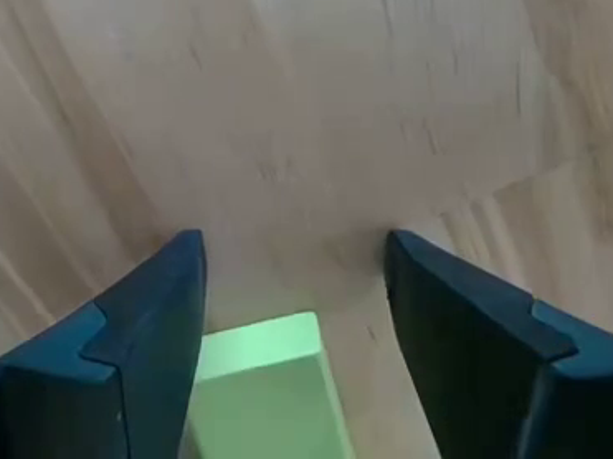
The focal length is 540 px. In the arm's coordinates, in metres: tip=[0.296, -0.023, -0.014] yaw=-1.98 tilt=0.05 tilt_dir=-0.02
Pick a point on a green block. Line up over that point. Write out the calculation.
Green block: at (265, 403)
Where the gripper would land: (304, 254)
Offset right in the picture ≈ -0.008 m
Offset up in the picture ≈ -0.033 m
Picture right, in the arm's axes = (cos(yaw), sin(yaw)) = (cos(-1.98), sin(-1.98)) = (-0.398, -0.917)
Picture up, in the arm's axes = (-sin(yaw), cos(yaw)) = (0.917, -0.398)
Move = offset right × picture right + offset up × picture up = -0.008 × (-0.398, -0.917) + (-0.033) × (0.917, -0.398) = (-0.027, 0.020) m
Goal = tip + move = (0.296, -0.023) + (-0.027, 0.020) = (0.269, -0.003) m
Distance to move = √((-0.027)² + 0.020²) = 0.034 m
Lined up before moving (within 0.02 m)? 0.034 ≥ 0.02, so no
